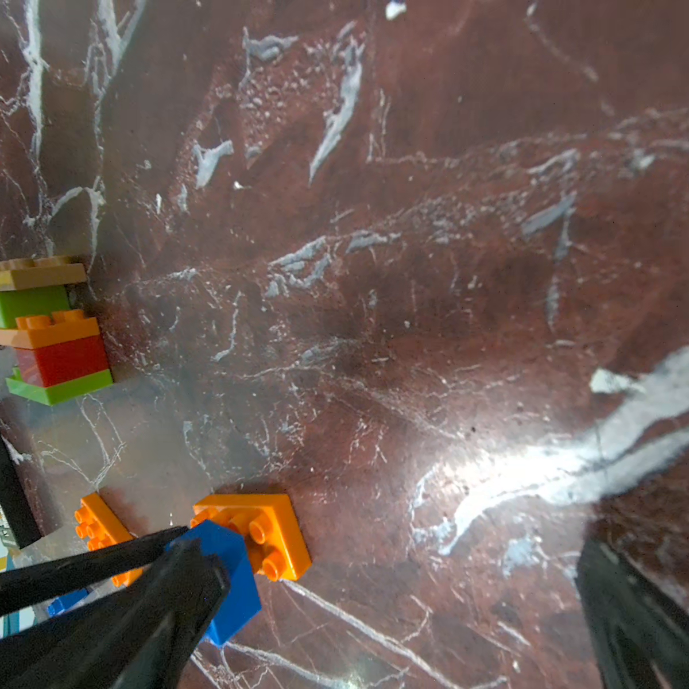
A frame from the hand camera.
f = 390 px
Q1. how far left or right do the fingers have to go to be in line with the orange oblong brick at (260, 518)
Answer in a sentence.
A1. Relative to the jaws, the side-to-side position of the orange oblong brick at (260, 518) is 5.5 cm left.

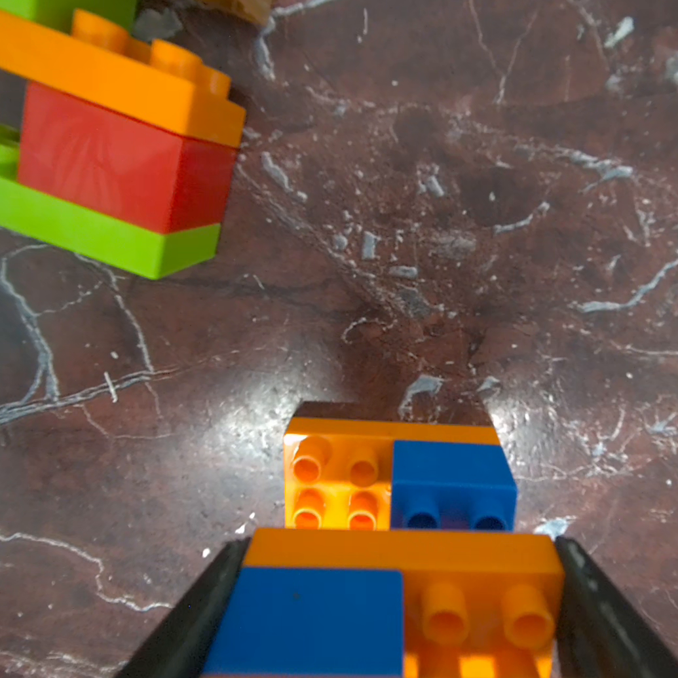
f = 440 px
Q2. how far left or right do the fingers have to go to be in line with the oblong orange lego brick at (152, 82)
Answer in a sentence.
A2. Relative to the jaws, the side-to-side position of the oblong orange lego brick at (152, 82) is 4.9 cm left.

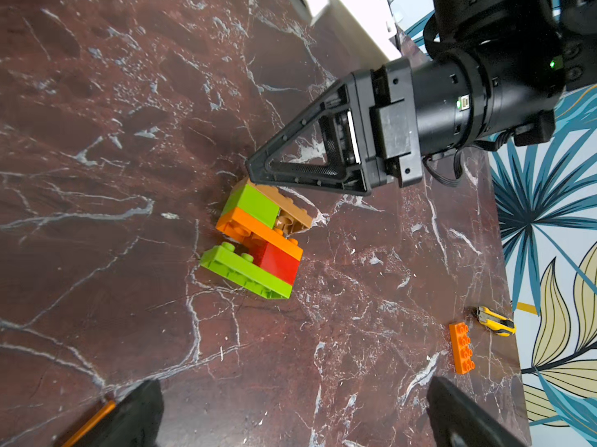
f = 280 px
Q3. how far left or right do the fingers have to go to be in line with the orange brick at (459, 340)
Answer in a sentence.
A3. Relative to the jaws, the side-to-side position of the orange brick at (459, 340) is 24.1 cm right.

